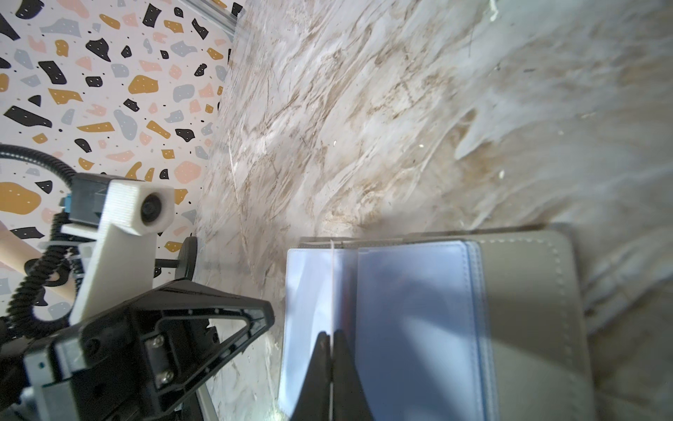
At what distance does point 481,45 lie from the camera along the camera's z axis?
0.353 ft

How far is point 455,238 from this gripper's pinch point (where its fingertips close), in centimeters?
6.7

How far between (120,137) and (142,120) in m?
0.059

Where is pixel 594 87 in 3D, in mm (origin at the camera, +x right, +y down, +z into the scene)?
(85, -37, 76)

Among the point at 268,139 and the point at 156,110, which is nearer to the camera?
the point at 268,139

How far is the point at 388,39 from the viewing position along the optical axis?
157 mm

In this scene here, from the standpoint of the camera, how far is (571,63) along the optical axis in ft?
0.269

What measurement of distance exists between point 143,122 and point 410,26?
0.665 m

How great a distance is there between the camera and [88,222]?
0.470 ft

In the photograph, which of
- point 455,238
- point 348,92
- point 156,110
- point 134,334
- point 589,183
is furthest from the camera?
point 156,110

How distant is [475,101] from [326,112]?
0.122 m

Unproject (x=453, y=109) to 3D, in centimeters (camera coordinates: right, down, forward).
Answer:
(5.8, -4.4, 11.2)

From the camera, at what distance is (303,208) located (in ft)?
0.652

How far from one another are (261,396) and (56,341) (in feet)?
0.455

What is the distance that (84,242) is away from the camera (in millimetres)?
153

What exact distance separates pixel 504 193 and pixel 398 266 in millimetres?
51

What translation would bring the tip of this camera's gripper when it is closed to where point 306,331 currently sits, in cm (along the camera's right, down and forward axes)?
(-1.4, 2.0, 5.1)

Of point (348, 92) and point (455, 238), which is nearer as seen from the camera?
point (455, 238)

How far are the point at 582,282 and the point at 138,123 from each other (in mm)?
759

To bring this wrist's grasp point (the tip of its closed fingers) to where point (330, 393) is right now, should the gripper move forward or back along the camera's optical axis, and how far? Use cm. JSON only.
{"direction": "back", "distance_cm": 2.1}

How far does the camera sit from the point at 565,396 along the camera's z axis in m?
0.067

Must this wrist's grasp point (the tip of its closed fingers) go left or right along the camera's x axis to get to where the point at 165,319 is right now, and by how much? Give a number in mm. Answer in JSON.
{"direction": "left", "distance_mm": 98}

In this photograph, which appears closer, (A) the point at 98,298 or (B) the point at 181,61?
(A) the point at 98,298

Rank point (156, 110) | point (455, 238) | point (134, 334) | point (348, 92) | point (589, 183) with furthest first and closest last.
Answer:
point (156, 110) > point (348, 92) > point (134, 334) > point (455, 238) > point (589, 183)

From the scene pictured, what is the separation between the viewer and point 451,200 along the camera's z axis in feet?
0.343

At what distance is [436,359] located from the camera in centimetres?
9.1

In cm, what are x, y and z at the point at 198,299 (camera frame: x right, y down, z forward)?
(-8.5, 5.4, 15.0)
